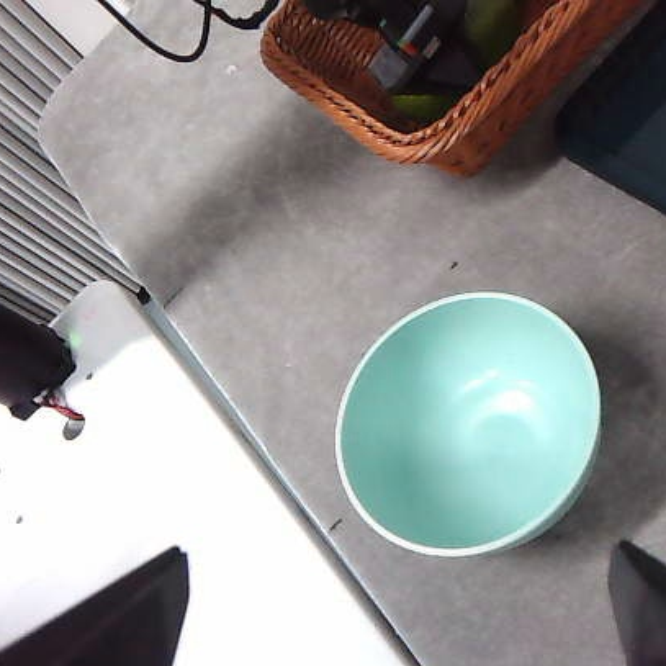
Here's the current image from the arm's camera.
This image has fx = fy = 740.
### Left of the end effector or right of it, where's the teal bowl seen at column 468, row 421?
right

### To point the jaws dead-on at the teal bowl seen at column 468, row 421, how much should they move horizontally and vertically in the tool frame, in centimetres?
right: 3.5 cm / down: 7.7 cm

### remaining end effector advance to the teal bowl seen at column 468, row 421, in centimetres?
23.6 cm

